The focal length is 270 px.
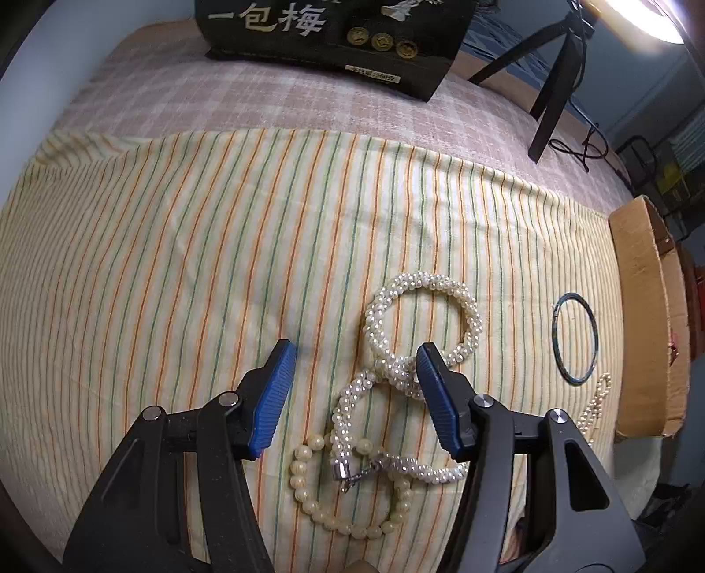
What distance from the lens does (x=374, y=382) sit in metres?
0.118

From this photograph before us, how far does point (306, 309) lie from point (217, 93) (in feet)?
0.593

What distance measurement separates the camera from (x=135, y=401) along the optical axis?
3.50 inches

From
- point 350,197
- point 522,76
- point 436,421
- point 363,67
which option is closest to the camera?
point 436,421

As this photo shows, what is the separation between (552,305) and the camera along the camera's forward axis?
154mm

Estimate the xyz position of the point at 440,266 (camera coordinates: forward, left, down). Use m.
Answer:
(0.143, -0.047, -0.006)

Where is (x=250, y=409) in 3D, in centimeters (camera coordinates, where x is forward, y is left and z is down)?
(7.2, 3.1, 4.1)

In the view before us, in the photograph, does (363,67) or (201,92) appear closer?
(201,92)

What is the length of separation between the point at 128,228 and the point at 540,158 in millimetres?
354

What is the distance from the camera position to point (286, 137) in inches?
5.88

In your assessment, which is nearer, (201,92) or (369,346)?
(369,346)

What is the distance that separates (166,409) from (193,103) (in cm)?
20.3

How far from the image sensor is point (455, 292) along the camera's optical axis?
0.139 metres

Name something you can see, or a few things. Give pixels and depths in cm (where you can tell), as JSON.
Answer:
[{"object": "cardboard box", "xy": [648, 318]}, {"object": "striped cloth", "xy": [176, 247], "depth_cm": 11.6}, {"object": "woven pearl rope necklace", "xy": [423, 318]}, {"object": "cream bead bracelet", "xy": [348, 494]}, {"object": "dark bangle", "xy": [575, 340]}]

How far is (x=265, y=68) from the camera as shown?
17.3 centimetres

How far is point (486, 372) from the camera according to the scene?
0.129m

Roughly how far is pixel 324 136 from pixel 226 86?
0.341 ft

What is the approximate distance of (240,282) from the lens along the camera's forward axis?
119 mm
